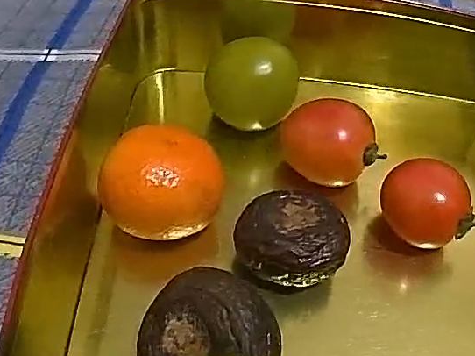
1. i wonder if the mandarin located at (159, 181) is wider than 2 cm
Yes
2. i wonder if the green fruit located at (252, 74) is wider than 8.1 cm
No
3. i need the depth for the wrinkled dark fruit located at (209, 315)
I'd say 13.8 cm.
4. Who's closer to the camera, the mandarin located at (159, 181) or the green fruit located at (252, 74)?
Closer: the mandarin
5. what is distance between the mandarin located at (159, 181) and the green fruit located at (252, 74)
approx 6.1 cm
